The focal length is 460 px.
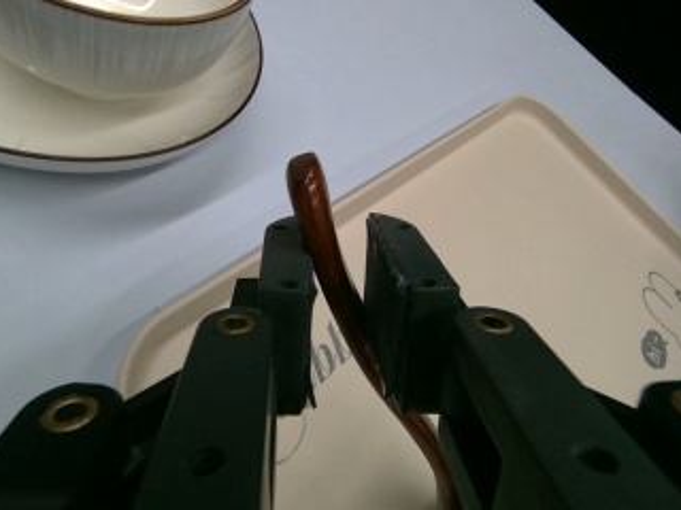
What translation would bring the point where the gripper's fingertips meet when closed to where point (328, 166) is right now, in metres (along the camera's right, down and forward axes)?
(-0.008, -0.050, 0.138)

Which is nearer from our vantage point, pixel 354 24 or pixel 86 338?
pixel 86 338

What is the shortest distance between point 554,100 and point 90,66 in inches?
15.57

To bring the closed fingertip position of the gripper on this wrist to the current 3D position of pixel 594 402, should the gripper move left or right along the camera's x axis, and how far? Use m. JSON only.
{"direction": "right", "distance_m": 0.031}

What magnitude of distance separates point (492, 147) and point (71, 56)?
270 millimetres

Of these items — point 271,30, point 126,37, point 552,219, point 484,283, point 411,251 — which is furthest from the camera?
point 552,219

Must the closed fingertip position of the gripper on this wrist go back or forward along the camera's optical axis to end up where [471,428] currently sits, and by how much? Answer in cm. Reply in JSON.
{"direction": "back", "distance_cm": 3.6}

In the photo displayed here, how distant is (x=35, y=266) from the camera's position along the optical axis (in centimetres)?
15.7

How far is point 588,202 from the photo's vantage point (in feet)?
1.17

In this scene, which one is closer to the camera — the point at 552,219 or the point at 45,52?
the point at 45,52

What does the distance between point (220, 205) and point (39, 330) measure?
8.9 centimetres

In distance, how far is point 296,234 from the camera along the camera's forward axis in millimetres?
100

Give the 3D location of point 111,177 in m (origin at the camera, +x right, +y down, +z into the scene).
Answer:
(-0.097, -0.033, 0.188)

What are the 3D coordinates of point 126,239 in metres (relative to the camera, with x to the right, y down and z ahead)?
(-0.085, -0.006, 0.178)

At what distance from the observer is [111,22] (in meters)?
0.14

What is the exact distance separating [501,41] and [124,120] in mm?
369

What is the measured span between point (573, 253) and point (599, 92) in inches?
10.22

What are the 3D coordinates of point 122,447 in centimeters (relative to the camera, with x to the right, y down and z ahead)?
(-2.9, 2.6, 5.9)

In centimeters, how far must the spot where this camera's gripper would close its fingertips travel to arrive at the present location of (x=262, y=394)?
5.6

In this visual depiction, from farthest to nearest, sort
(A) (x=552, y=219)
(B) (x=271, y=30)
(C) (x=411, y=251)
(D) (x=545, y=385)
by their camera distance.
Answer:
(A) (x=552, y=219) → (B) (x=271, y=30) → (C) (x=411, y=251) → (D) (x=545, y=385)

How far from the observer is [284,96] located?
262 millimetres

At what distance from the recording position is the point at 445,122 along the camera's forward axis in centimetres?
32.6

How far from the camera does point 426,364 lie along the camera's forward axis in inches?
3.31

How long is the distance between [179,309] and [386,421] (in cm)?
9.5

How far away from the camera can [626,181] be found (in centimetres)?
37.3

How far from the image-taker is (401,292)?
82 millimetres

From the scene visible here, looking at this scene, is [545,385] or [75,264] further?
[75,264]
